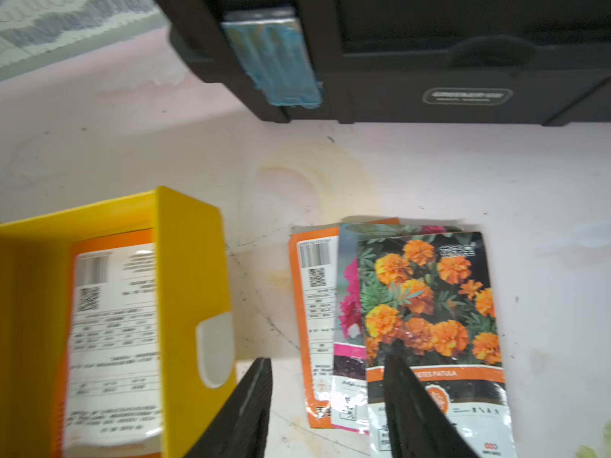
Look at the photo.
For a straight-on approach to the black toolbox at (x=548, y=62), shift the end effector 12 cm right and 10 cm up.
